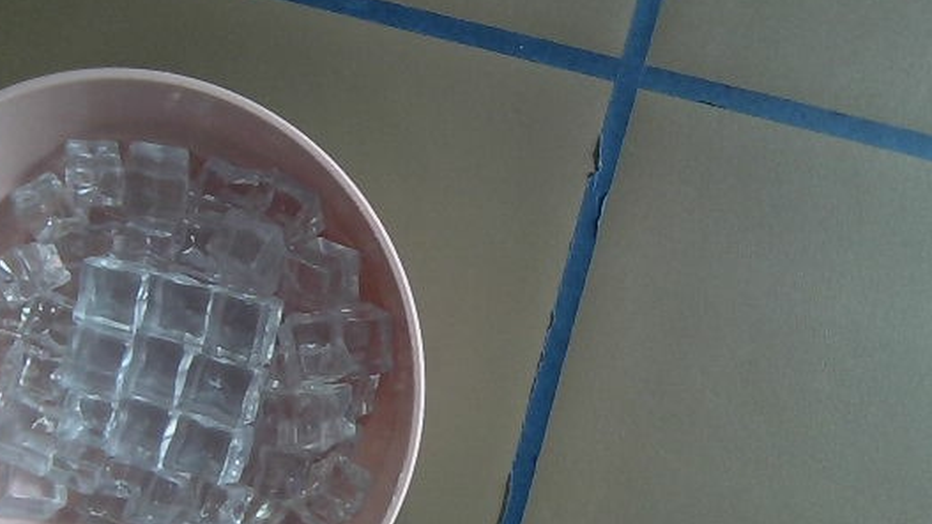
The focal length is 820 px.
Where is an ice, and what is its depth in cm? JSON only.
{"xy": [94, 170], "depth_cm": 30.3}
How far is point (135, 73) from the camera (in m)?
0.262
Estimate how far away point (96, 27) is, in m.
0.355
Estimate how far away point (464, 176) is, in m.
0.350
